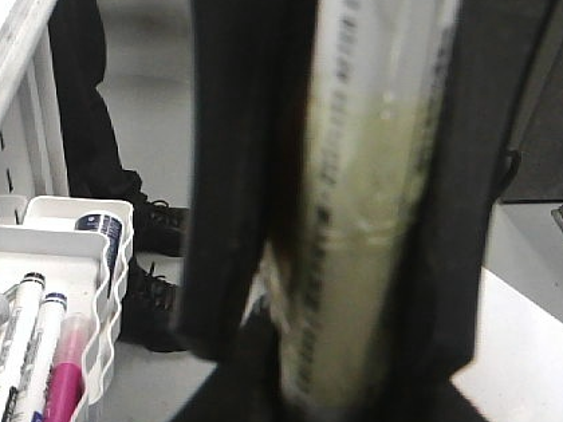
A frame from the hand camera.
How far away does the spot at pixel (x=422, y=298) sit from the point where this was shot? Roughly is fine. 0.08 m.
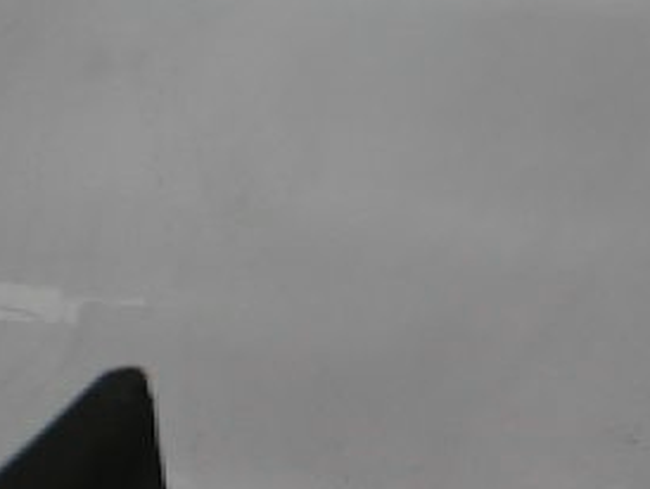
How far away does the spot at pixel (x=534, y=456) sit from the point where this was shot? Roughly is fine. 0.24 m.
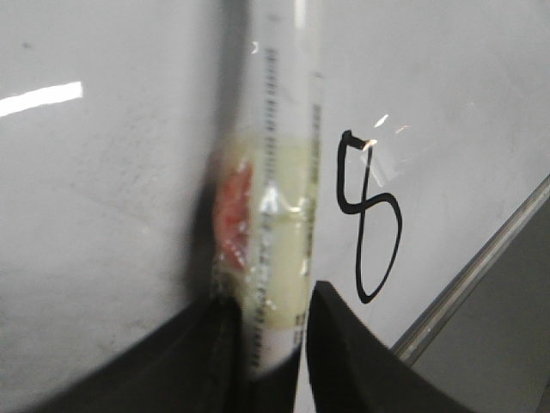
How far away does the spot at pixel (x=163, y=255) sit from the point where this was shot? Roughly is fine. 0.12 m.
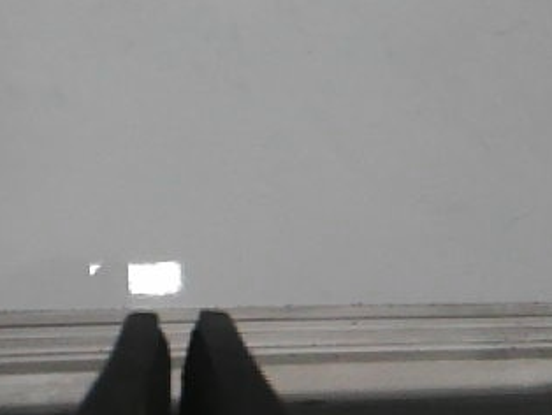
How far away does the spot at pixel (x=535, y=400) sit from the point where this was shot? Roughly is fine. 0.19 m.
